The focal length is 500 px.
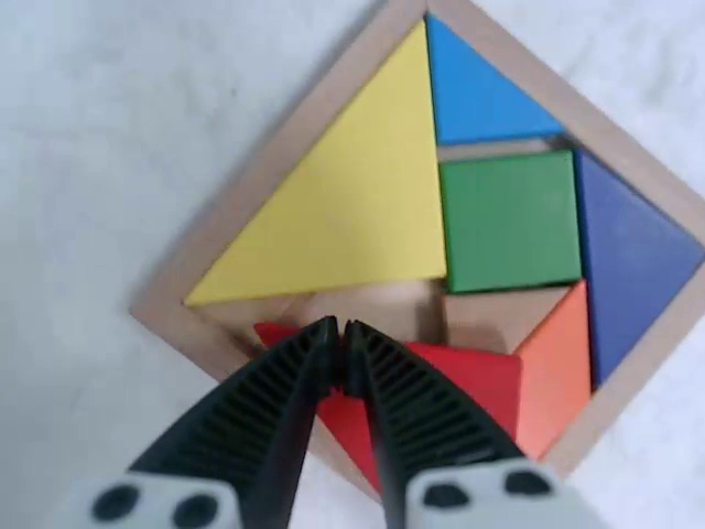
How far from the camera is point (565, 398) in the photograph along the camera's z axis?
13.5 cm

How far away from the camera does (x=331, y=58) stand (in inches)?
5.49

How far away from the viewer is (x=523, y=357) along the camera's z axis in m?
0.134

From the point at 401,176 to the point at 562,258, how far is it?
4.8 cm

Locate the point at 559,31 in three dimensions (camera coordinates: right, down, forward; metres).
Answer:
(0.056, -0.067, 0.144)

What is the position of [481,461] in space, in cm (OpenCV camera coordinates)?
(1.9, 3.3, 8.3)

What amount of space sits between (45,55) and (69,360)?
8.4cm

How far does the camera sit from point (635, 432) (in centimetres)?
14.8

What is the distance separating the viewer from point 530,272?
5.23 inches

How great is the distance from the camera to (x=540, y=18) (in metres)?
0.143

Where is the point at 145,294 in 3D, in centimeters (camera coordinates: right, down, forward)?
(-5.8, 0.8, 13.2)

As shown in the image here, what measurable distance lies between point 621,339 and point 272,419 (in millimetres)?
97

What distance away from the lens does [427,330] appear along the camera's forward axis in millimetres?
141

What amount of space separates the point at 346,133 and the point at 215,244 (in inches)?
1.78

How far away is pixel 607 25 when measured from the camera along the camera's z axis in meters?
0.145

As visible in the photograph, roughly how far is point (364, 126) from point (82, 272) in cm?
8.7

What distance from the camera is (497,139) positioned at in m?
0.134

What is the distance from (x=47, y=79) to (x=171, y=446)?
109 mm
